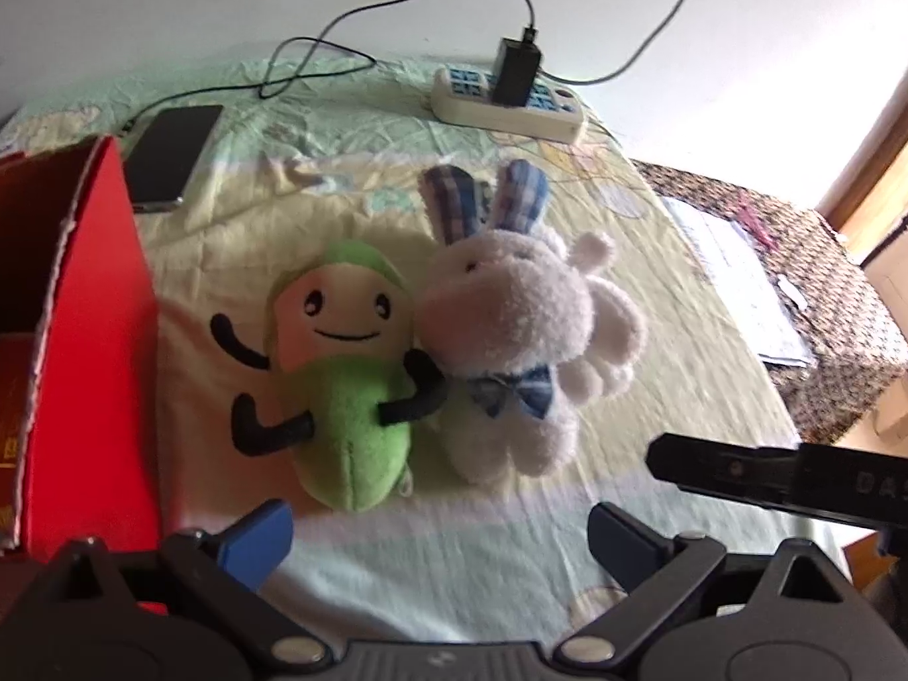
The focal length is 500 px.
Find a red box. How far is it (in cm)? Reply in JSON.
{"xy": [93, 369], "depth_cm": 14.9}
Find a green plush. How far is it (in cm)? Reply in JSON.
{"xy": [344, 397], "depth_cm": 19.9}
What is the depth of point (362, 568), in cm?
22.2
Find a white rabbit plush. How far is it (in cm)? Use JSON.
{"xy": [515, 357], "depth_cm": 20.2}
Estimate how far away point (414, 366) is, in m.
0.21
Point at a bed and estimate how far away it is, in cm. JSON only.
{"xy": [463, 581], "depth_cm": 22.8}
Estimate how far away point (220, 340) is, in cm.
20.9
